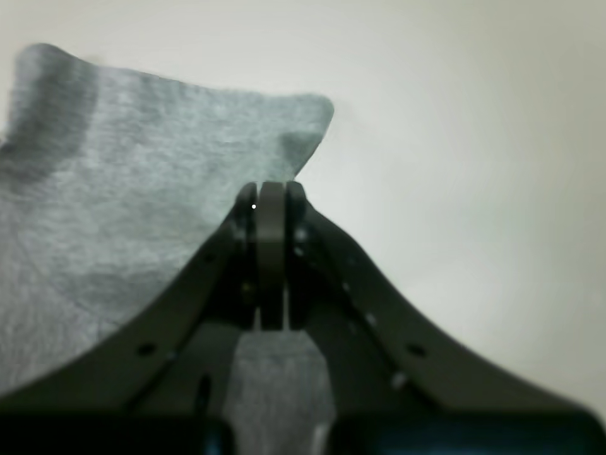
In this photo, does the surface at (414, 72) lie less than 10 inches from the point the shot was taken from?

yes

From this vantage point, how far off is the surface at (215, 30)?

Looks like 7.6 inches.

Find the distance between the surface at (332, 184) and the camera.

I'd say 7.7 inches.

